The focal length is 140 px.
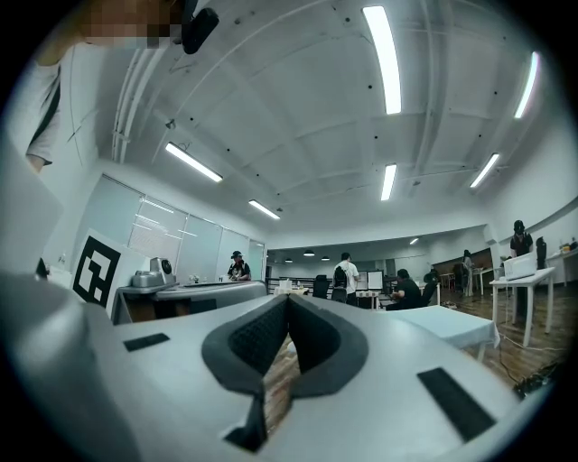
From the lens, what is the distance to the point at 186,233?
2901mm

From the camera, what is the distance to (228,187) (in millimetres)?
4052

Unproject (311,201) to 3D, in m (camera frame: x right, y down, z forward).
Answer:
(0.862, -1.028, 5.005)

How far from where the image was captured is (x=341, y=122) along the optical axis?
2.075m

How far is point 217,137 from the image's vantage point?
8.101 ft

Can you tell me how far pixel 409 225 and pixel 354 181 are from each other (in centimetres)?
217.4

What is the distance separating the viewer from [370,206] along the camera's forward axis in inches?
161.36

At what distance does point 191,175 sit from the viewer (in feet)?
10.417

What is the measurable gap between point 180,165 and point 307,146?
10.827ft

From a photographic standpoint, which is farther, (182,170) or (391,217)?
(391,217)

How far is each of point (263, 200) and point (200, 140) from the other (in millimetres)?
2768

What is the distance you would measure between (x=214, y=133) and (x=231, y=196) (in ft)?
7.270

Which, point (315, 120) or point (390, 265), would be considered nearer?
point (315, 120)

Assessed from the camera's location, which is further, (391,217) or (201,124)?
(391,217)

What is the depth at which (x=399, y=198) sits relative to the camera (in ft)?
12.027

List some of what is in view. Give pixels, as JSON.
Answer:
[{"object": "blue table", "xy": [446, 327]}]

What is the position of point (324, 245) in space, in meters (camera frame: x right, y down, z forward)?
(1.243, 0.574, 4.522)

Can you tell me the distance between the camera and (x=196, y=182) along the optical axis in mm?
3300
